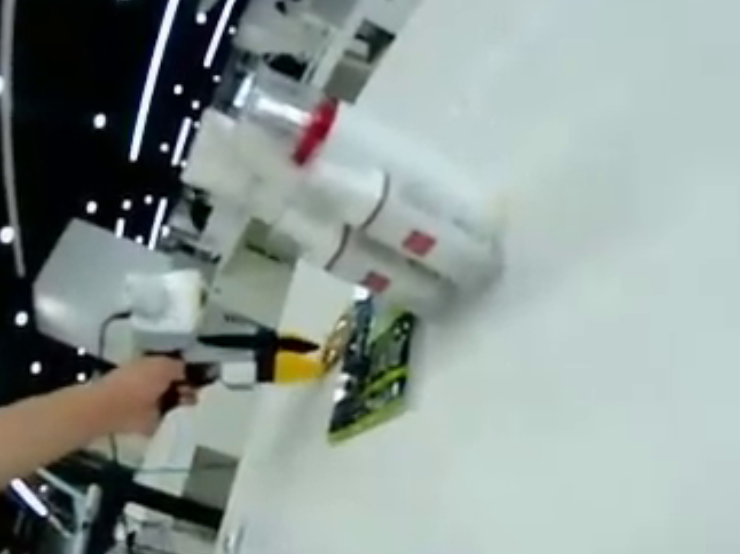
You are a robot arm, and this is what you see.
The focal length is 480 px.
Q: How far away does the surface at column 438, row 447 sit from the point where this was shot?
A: Depth: 24.2 cm.
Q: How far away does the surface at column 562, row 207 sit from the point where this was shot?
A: Depth: 23.7 cm.
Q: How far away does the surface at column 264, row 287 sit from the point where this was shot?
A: Depth: 385.1 cm.
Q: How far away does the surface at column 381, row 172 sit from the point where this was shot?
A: Depth: 24.9 cm.
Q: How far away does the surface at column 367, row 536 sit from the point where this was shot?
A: Depth: 25.4 cm.
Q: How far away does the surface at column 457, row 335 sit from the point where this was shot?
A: Depth: 28.0 cm.
